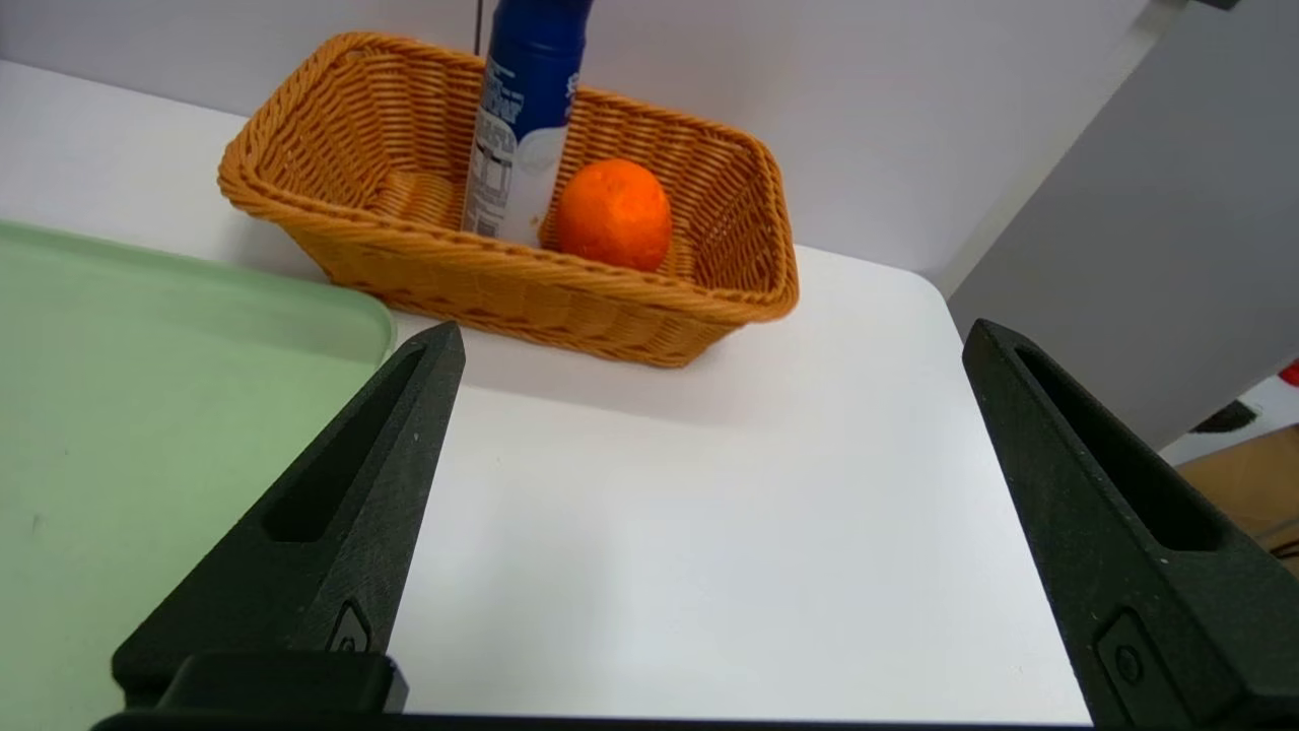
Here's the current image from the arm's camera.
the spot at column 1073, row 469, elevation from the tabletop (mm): 240
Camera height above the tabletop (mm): 295
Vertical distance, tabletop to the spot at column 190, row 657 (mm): 227
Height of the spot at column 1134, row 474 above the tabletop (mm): 242
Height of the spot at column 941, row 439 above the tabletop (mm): 0
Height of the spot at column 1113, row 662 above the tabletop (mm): 232
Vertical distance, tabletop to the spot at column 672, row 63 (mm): 118
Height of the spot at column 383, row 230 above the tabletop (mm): 86
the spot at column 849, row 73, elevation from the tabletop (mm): 143
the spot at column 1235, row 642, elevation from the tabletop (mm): 248
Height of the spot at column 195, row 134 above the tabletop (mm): 0
